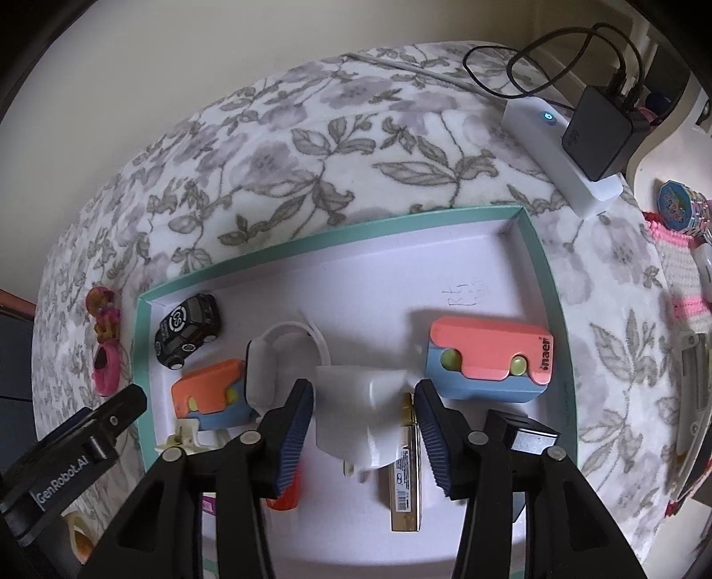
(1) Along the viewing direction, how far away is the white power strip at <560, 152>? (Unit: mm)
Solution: Estimated at 137 mm.
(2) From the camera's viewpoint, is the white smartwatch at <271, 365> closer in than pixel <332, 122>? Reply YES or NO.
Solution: YES
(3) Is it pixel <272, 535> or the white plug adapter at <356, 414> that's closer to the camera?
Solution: The nearer one is the white plug adapter at <356, 414>.
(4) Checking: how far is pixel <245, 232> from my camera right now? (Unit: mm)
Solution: Around 201 mm.
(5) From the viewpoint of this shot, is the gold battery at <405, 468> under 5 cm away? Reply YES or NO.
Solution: NO
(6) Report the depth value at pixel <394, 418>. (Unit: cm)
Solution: About 10.9 cm from the camera.
